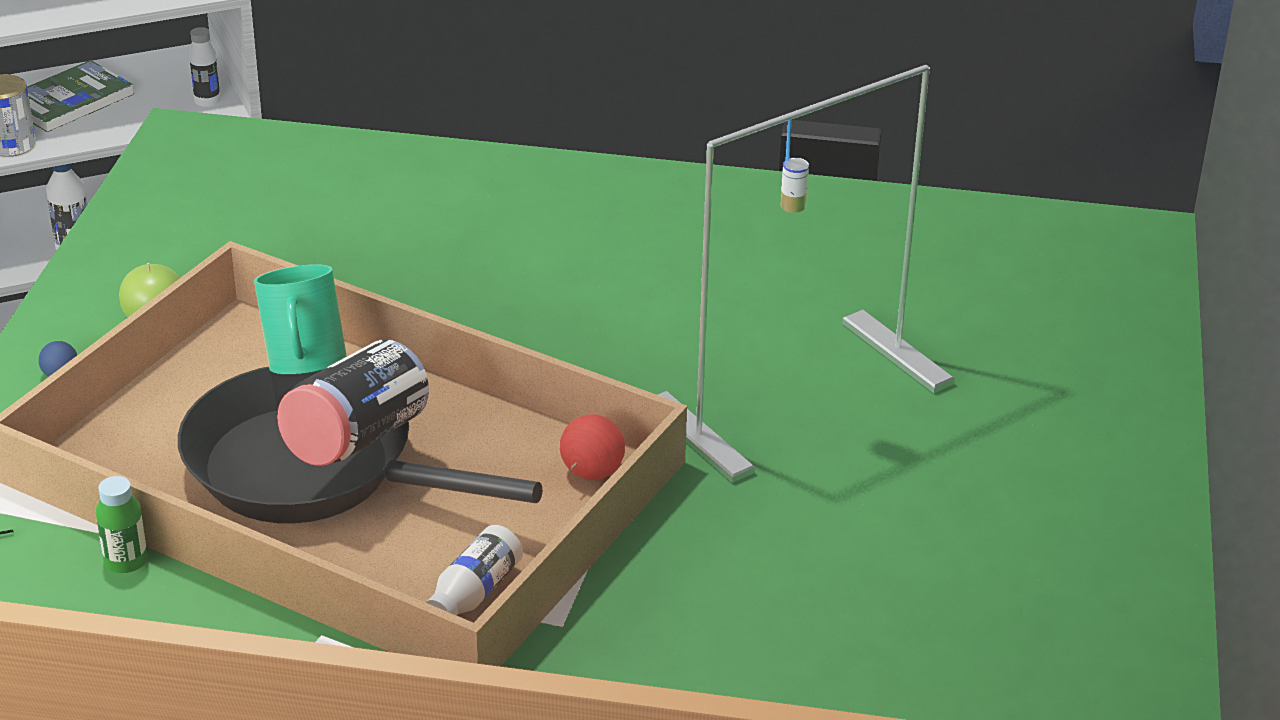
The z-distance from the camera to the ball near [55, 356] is 2.50 m.
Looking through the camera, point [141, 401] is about 2.49 m away.
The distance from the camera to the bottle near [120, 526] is 2.24 m.
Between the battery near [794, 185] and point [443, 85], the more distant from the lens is point [443, 85].
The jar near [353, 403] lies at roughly 2.27 m from the camera.
